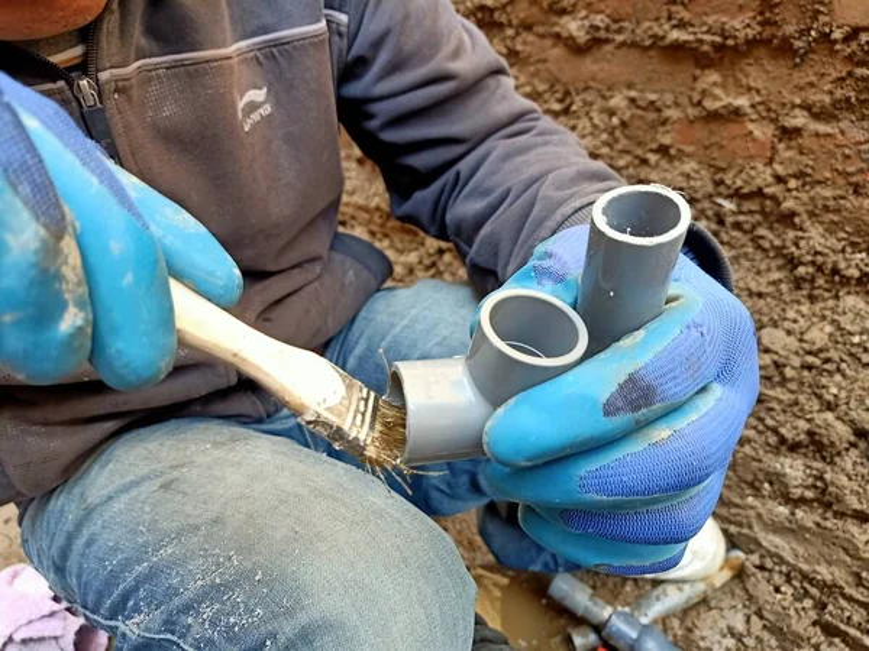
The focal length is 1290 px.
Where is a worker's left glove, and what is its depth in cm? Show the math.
Position in the image: (624, 426)
Opposite edges: (549, 567), (700, 269)
Size in pixels = √((700 - 549)² + (567 - 269)²) = 334 px
True size ≈ 11.8 cm
Depth = focal length × true size / size in pixels = 1290 × 11.8 / 334 = 45.6 cm
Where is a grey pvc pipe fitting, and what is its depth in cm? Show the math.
Position in the image: (484, 373)
Opposite edges: (401, 459), (568, 305)
Size in pixels = √((568 - 401)² + (459 - 305)²) = 227 px
True size ≈ 7.9 cm
Depth = focal length × true size / size in pixels = 1290 × 7.9 / 227 = 44.9 cm
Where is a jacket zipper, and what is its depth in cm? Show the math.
Position in the image: (93, 96)
Opposite edges: (91, 23), (115, 161)
Size in pixels = √((115 - 91)² + (161 - 23)²) = 140 px
True size ≈ 5.5 cm
Depth = focal length × true size / size in pixels = 1290 × 5.5 / 140 = 50.7 cm
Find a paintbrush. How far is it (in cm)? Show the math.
Position in the image: (297, 379)
Opposite edges: (170, 287), (401, 449)
Size in pixels = √((401 - 170)² + (449 - 287)²) = 282 px
True size ≈ 9.9 cm
Depth = focal length × true size / size in pixels = 1290 × 9.9 / 282 = 45.3 cm
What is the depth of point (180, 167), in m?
0.546
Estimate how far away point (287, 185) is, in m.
0.593
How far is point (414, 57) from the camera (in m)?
0.610
